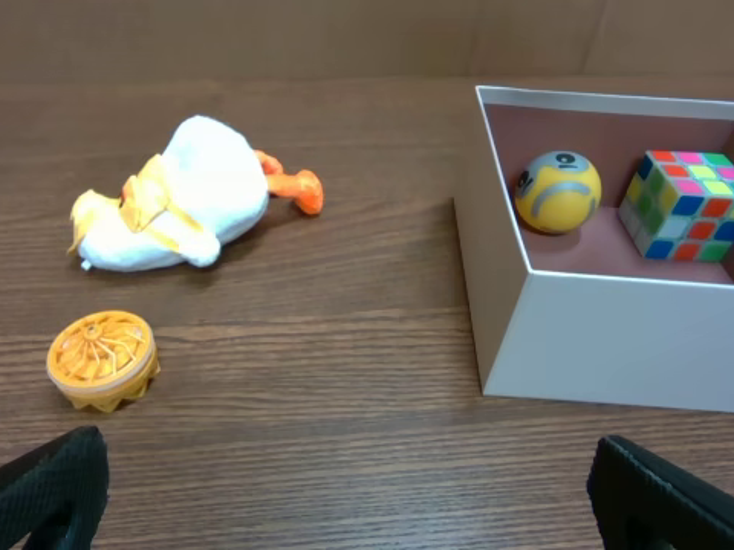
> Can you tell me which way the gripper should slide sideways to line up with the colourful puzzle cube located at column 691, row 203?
right
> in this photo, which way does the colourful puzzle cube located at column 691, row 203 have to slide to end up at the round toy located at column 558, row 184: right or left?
left
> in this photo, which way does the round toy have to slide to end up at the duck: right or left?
left
